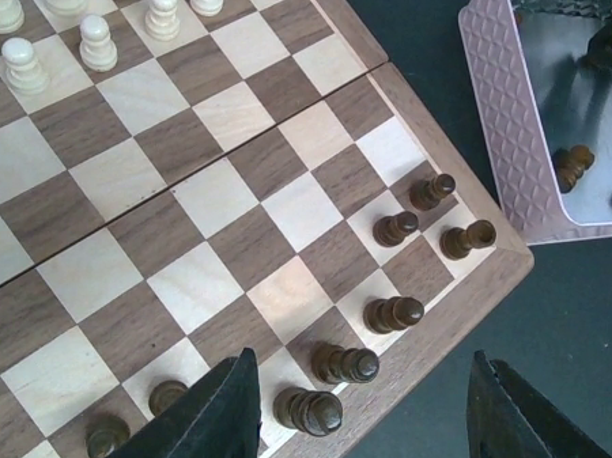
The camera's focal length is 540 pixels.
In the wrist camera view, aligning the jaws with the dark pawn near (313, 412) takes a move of 1.9 cm to the left and 7.9 cm down.
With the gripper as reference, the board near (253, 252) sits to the left.
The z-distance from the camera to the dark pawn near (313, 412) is 19.0 cm.
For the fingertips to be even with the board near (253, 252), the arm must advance 13.9 cm.
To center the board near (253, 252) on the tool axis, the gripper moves 5.3 cm to the left and 5.6 cm down.
